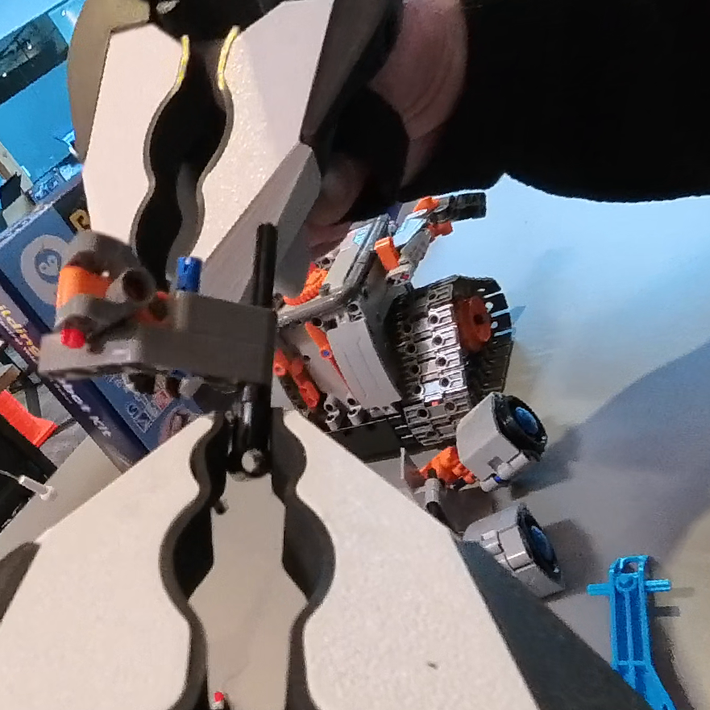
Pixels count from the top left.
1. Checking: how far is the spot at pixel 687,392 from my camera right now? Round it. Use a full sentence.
The spot at pixel 687,392 appears at a camera distance of 35 centimetres.
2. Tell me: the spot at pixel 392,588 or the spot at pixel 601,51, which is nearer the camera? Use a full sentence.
Weighing the spot at pixel 392,588 against the spot at pixel 601,51 for camera distance, the nearer is the spot at pixel 392,588.
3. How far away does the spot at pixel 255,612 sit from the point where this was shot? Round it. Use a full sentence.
The depth at the spot at pixel 255,612 is 35 centimetres.
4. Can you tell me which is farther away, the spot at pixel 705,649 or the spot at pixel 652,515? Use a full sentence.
Of the two, the spot at pixel 705,649 and the spot at pixel 652,515, the farther is the spot at pixel 652,515.
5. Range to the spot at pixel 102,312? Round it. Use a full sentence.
In camera coordinates, the spot at pixel 102,312 has a depth of 12 centimetres.
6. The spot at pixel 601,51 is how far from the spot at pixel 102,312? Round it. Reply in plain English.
Straight-line distance, the spot at pixel 102,312 to the spot at pixel 601,51: 20 centimetres.
